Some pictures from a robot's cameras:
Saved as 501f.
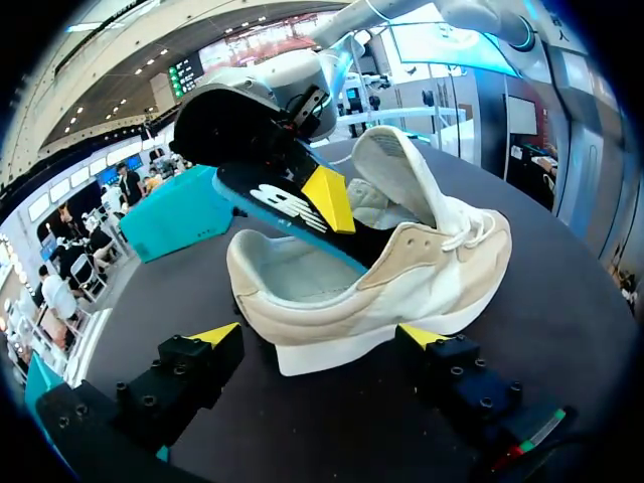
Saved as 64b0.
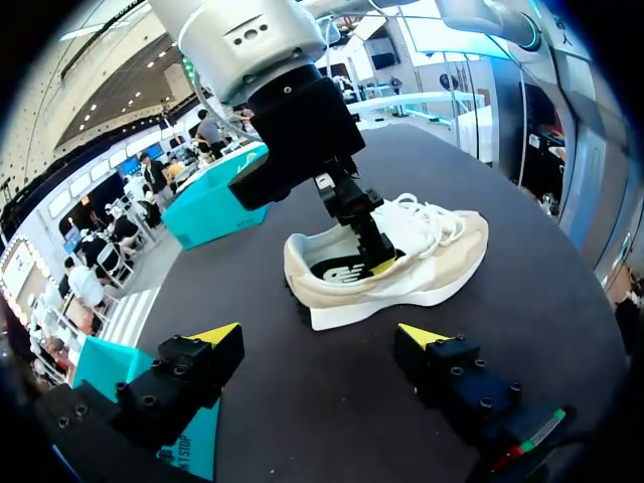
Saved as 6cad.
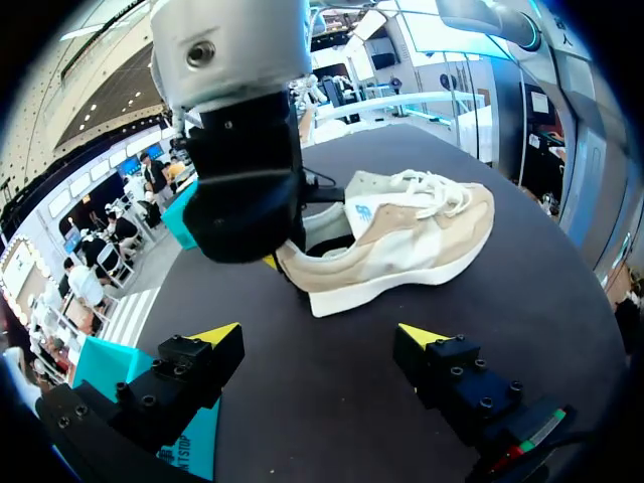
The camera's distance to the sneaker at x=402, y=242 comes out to 192 mm.
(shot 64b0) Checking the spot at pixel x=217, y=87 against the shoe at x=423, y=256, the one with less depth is the spot at pixel x=217, y=87.
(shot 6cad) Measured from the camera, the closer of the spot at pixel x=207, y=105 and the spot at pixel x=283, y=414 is the spot at pixel x=207, y=105.
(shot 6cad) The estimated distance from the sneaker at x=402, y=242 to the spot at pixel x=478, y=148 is 2014 mm.
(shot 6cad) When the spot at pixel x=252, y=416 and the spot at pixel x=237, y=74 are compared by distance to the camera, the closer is the spot at pixel x=237, y=74.
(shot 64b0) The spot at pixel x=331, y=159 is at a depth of 143 mm.
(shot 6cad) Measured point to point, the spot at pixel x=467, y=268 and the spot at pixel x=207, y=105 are 340 mm apart.
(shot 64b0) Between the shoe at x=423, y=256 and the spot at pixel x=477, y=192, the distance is 312 mm.
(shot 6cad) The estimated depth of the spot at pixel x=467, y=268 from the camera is 255 mm.
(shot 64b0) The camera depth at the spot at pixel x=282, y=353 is 255 mm.
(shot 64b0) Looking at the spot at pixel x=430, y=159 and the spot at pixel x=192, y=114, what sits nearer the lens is the spot at pixel x=430, y=159.
